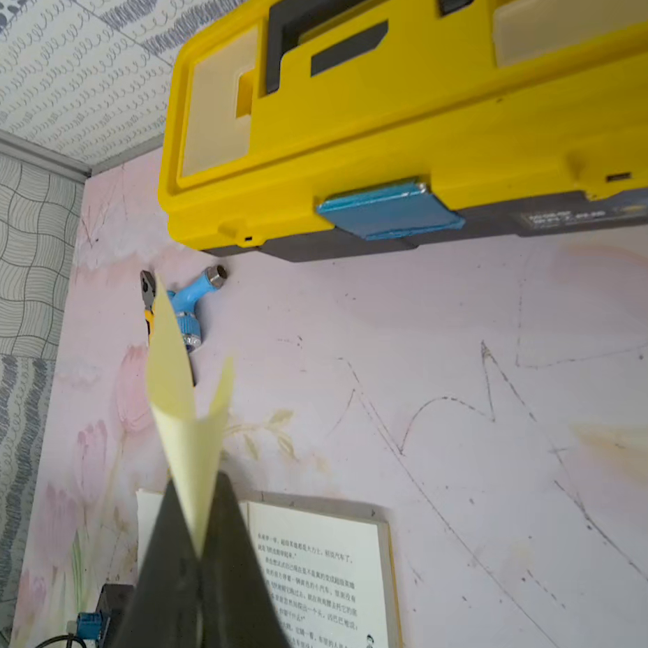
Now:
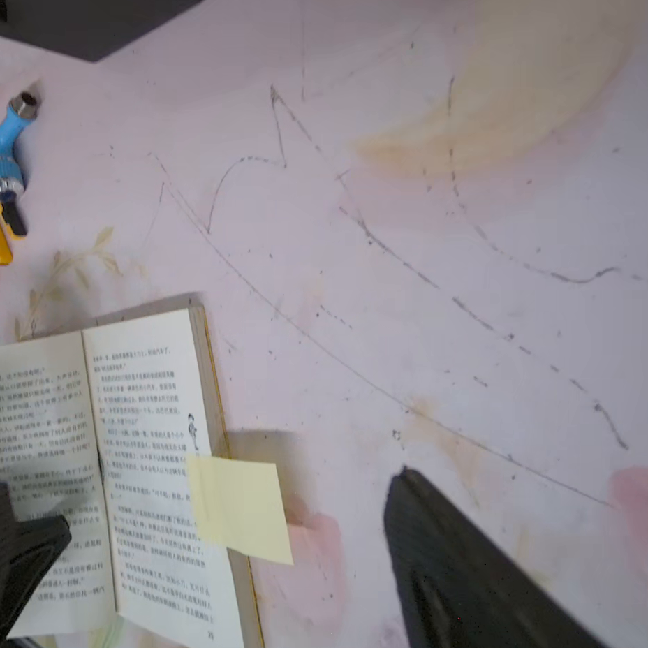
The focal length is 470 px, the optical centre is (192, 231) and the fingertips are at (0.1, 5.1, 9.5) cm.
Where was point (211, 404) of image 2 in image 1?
[392, 631]
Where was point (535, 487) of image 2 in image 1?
out of view
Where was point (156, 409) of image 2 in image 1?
[328, 615]
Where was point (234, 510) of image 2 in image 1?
out of view
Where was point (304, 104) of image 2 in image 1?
[517, 370]
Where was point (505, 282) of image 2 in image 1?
out of view
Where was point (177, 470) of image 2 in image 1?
out of view
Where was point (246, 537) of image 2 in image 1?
out of view
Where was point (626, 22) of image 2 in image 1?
out of view
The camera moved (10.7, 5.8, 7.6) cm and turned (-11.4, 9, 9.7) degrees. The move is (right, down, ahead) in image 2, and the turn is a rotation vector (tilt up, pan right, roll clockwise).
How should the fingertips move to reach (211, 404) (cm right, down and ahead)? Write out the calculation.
Same point in image 1: (392, 631)
Lens distortion: small
Without the rotation = (392, 631) rotated by (11.4, -9, -9.7) degrees = (337, 450)
Parallax in x = 337 - 211 = 126 px
Pixels from centre = 337 - 192 = 145 px
Depth = (focal length * move right - pixels from centre * move ahead) / parallax = (470 * 10.7 - 145 * 7.6) / 126 = (5029 - 1102) / 126 = 3927 / 126 = 31.2 cm
Right of the camera: about 1.2 cm
Down from the camera: about 10.7 cm
From the fingertips = (right, down, depth) - fingertips = (1.2, 10.7, 31.2) - (0.1, 5.1, 9.5) = (1.1, 5.6, 21.7) cm
Would the fingertips close on that exact spot? no
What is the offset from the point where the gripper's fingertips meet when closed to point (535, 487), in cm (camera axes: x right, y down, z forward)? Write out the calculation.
Same point in image 1: out of view, so can't triangulate
Estimated depth: about 20.8 cm
Right of the camera: about 15.2 cm
Down from the camera: about 10.6 cm
From the fingertips = (right, down, depth) - fingertips = (15.2, 10.6, 20.8) - (0.1, 5.1, 9.5) = (15.1, 5.5, 11.3) cm
Would the fingertips close on that exact spot? no
